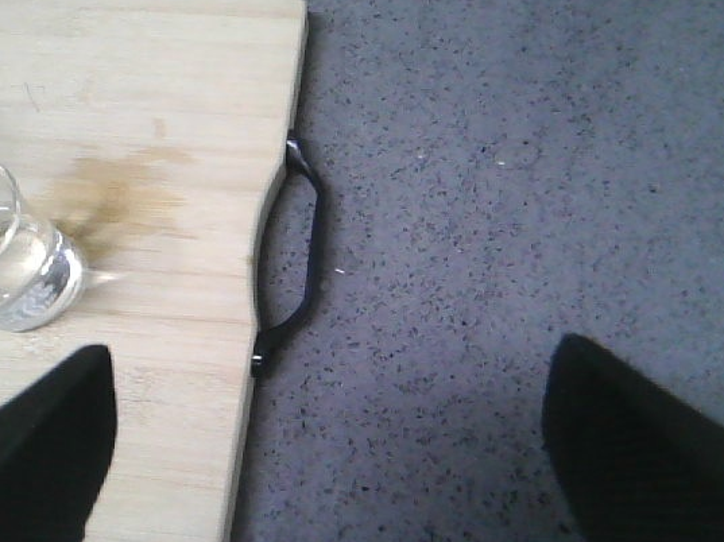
Can you see if the black handle near <273, 337> is left of the fingertips? Return a boolean. Answer: True
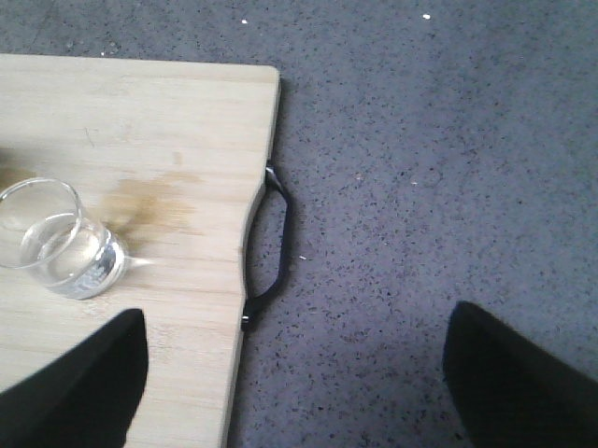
Can you see if the black handle near <256, 303> is left of the fingertips? Return a boolean. Answer: True
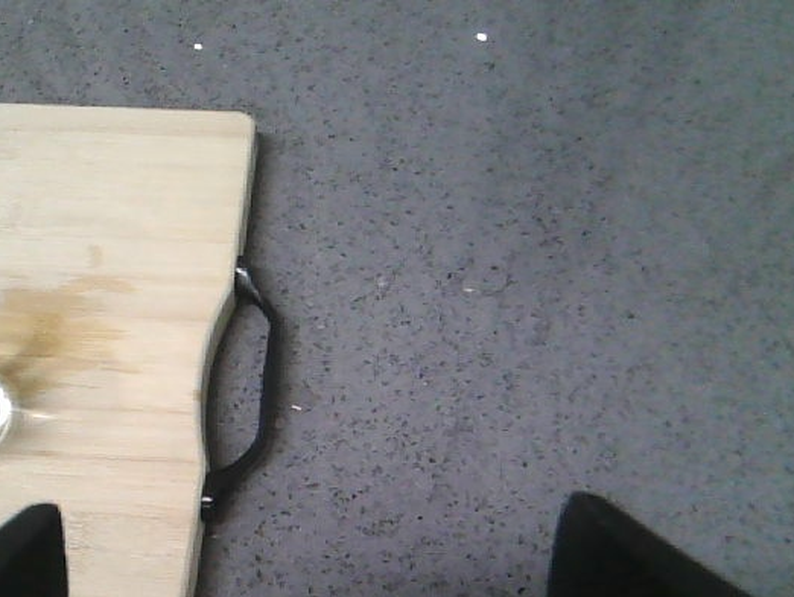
Can you see if the black handle near <219, 480> is left of the fingertips? Return a boolean. Answer: True
